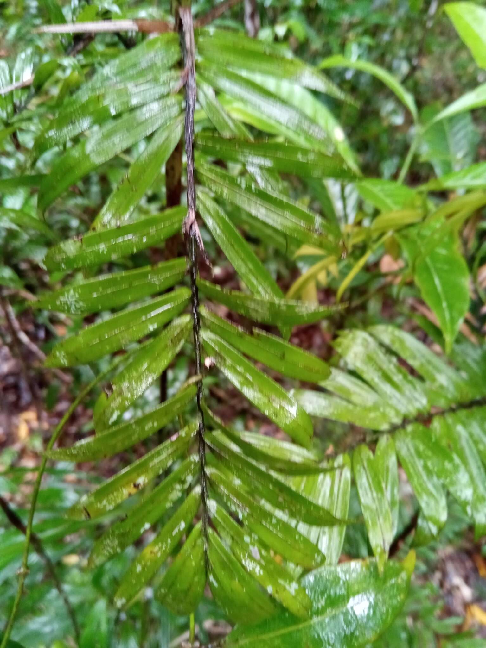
The overall length of the wet glossy leaf at pixel column 113, row 288 works out to 9.7 centimeters.
The yellow-green young leaf at pixel column 126, row 431 lies at a distance from the wet glossy leaf at pixel column 113, row 288 of about 9.2 centimeters.
The actual length of the yellow-green young leaf at pixel column 126, row 431 is close to 10.1 centimeters.
Physically, the narrow green leaflet at pixel column 274, row 156 is about 10.7 centimeters in length.
Side to side, the width of the wet glossy leaf at pixel column 113, row 288 is about 2.1 centimeters.
In reality, the narrow green leaflet at pixel column 274, row 156 is 1.9 centimeters wide.
